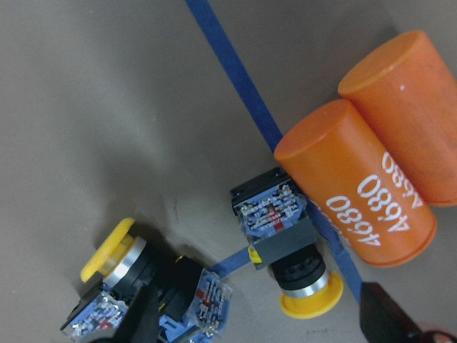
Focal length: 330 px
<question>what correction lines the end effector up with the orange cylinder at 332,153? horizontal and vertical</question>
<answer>Right by 3.4 cm and up by 6.7 cm</answer>
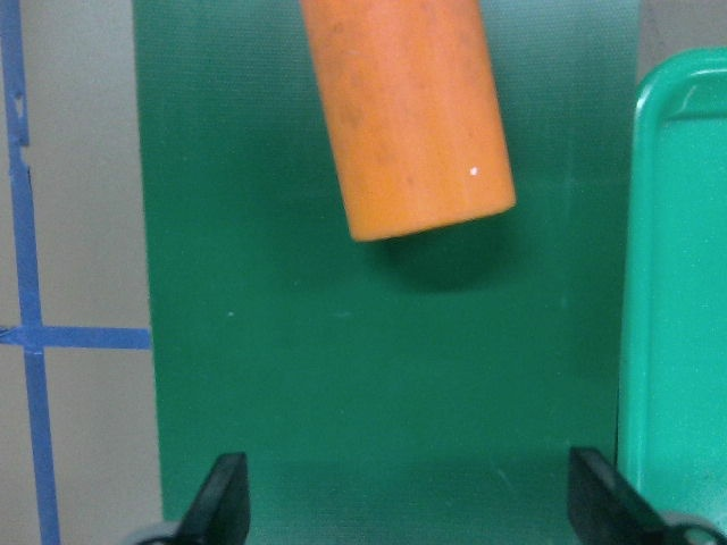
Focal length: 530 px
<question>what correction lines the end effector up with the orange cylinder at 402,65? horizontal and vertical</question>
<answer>Left by 0.3 cm and up by 11.2 cm</answer>
